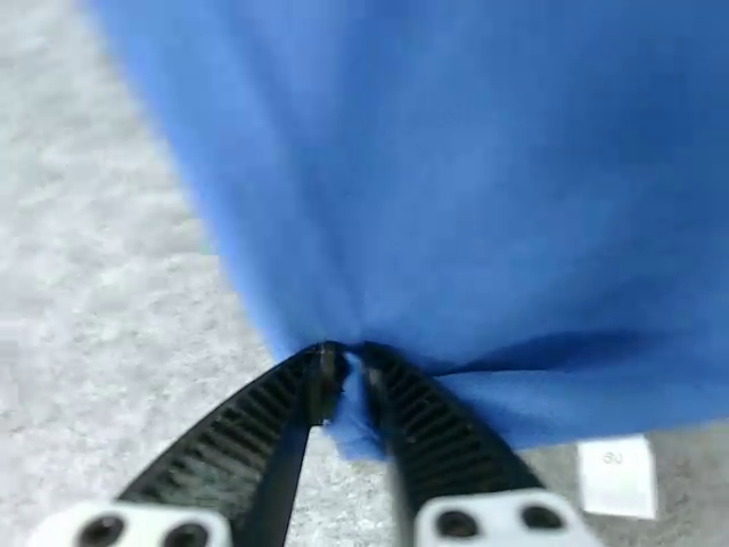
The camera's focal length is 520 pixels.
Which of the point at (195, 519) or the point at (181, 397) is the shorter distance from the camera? point at (195, 519)
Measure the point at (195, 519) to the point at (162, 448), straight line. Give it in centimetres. 7.5
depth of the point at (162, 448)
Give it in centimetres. 14.0
